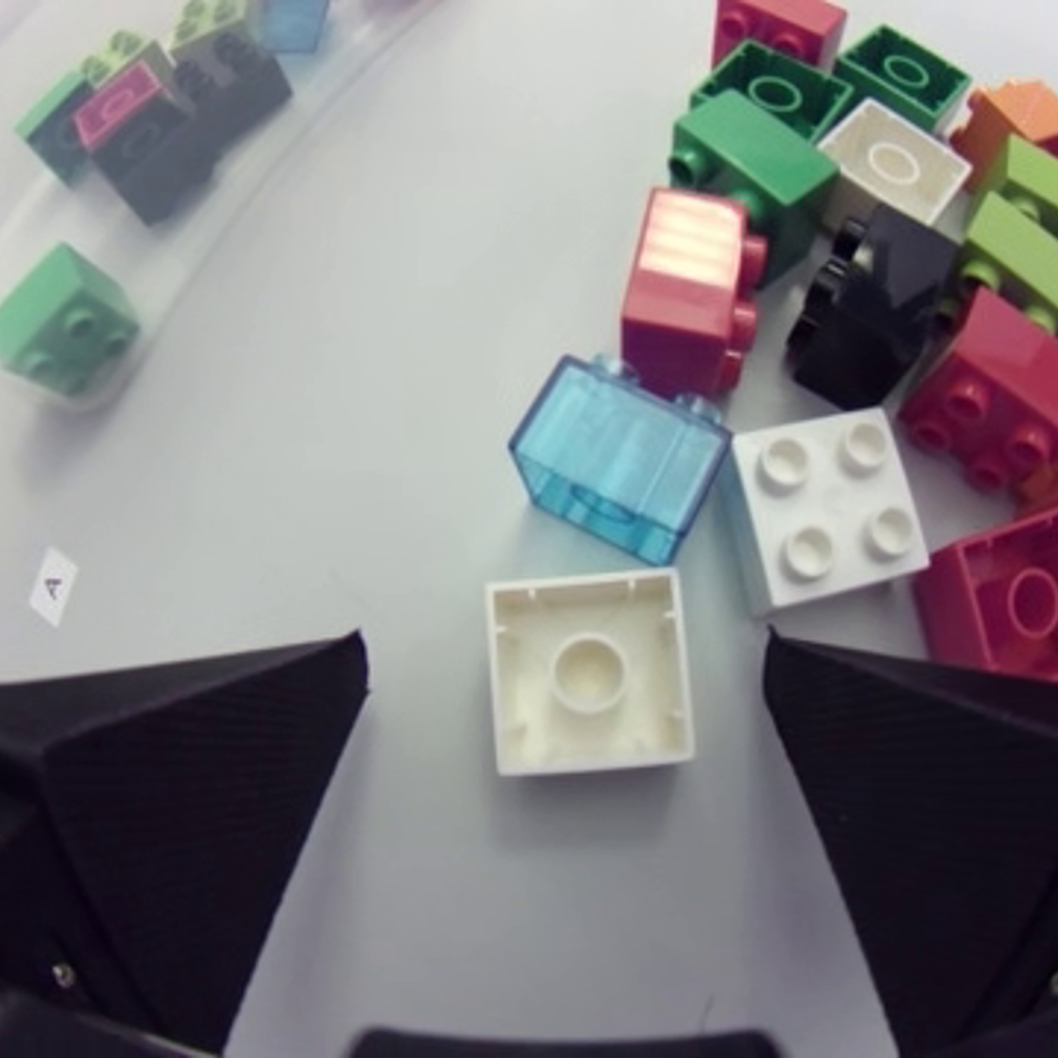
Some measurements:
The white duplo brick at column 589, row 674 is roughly 3 cm across.
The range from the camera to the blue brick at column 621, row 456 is 10 cm.
